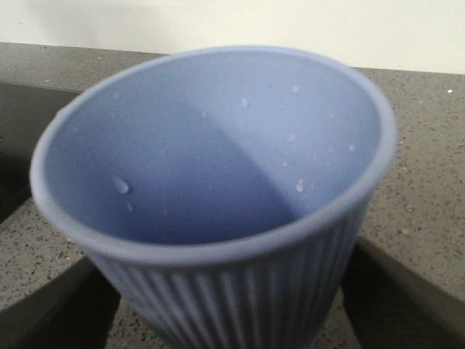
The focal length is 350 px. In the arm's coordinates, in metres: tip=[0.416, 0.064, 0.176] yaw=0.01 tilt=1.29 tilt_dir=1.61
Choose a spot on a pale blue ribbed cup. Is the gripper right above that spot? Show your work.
Pale blue ribbed cup: at (212, 174)
Going straight down, the gripper lands at: (252, 345)
Offset right in the image: about -0.006 m
Offset up in the image: about 0.025 m
Image right, in the arm's axes = (cos(yaw), sin(yaw)) = (cos(0.01), sin(0.01)) = (1.000, 0.010)
Image up, in the arm's axes = (-sin(yaw), cos(yaw)) = (-0.010, 1.000)
Move = offset right * image right + offset up * image up = -0.006 * (1.000, 0.010) + 0.025 * (-0.010, 1.000) = (-0.006, 0.025) m
Target = tip + move = (0.416, 0.064) + (-0.006, 0.025) = (0.410, 0.089) m
Distance to move = sqrt((-0.006)^2 + 0.025^2) = 0.026 m
Lined up (within 0.02 m)? 0.026 >= 0.02, so no
